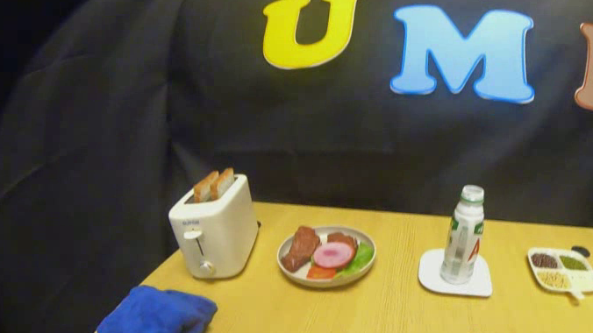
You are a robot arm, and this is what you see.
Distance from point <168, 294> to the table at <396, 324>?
376 millimeters
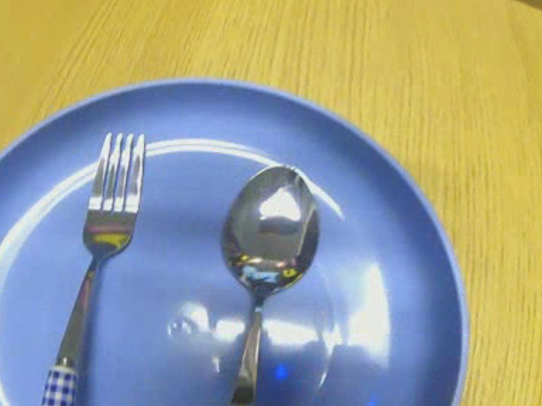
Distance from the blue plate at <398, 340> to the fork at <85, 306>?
121 millimeters
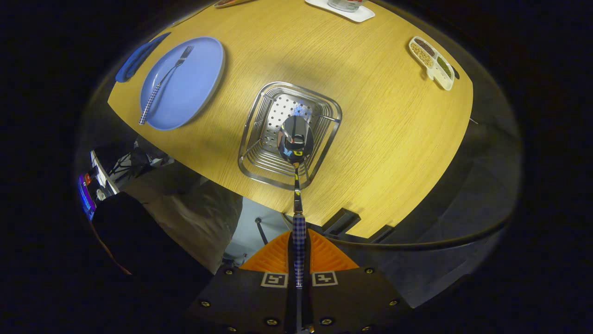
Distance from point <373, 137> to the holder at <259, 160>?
195 millimeters
